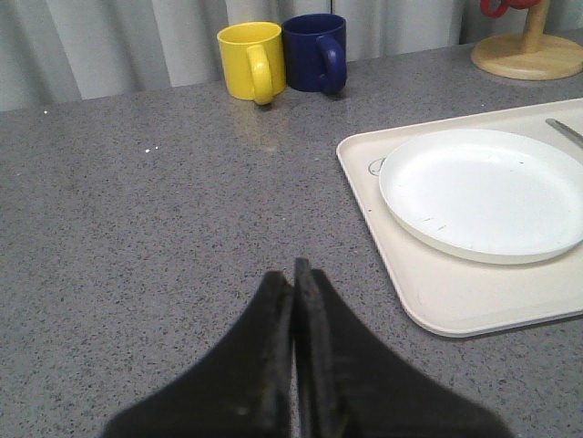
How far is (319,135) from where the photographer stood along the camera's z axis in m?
0.535

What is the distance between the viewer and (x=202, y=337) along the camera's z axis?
0.324 metres

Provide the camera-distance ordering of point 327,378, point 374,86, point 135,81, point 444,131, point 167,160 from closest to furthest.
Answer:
point 327,378 → point 444,131 → point 167,160 → point 374,86 → point 135,81

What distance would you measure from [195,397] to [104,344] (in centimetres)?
30.1

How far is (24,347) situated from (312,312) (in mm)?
323

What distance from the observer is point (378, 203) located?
42.3cm

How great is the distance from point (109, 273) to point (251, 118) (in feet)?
0.923

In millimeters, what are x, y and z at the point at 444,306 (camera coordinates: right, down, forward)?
(111, 78, 326)

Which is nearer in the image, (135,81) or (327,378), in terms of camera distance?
(327,378)

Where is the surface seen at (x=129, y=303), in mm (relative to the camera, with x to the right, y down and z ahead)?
(-129, 83, 356)

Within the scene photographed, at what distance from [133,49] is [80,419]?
544 mm

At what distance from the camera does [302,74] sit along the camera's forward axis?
2.030 ft

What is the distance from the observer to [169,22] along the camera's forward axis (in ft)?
2.083

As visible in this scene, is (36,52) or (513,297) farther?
(36,52)

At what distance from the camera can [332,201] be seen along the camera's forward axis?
43.4cm

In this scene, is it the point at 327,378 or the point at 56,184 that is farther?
the point at 56,184

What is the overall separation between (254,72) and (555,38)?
454 millimetres

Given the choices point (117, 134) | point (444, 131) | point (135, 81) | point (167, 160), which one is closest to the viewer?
point (444, 131)

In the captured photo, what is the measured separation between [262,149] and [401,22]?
1.121ft

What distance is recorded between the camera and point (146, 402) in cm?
6.3

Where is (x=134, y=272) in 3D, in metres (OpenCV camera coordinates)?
(-0.135, 0.063, 0.382)

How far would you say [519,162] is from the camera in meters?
0.446

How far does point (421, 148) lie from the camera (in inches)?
18.56
